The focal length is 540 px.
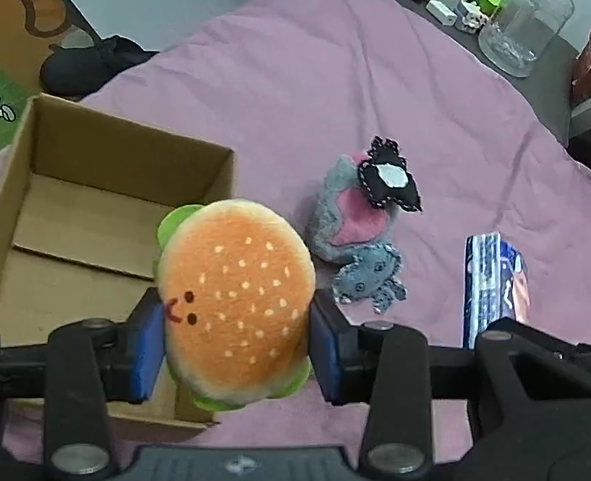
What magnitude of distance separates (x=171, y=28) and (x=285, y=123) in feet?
2.689

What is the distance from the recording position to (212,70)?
0.523 metres

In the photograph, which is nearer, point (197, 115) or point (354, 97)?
point (197, 115)

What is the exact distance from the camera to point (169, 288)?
12.9cm

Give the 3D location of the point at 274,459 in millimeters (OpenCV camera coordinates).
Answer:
(-2, 28, 64)

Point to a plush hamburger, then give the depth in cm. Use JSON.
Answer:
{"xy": [234, 298], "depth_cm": 13.0}

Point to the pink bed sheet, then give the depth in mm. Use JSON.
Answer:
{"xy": [390, 95], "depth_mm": 603}

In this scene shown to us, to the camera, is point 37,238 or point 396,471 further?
point 37,238

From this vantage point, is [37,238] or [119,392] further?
[37,238]

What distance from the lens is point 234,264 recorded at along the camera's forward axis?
132 millimetres

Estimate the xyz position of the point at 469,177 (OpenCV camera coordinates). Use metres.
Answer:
(0.202, -0.068, 0.595)

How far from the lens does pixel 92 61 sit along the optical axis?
0.956 m

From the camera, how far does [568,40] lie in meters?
1.034

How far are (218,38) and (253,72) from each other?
5.9cm

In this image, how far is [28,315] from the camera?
338 millimetres

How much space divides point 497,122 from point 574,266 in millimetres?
214

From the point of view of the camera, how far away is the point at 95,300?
366mm

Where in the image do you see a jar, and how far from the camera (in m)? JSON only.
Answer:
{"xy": [527, 16], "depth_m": 0.768}

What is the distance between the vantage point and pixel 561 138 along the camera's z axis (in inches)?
31.96

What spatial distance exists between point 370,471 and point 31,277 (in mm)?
348
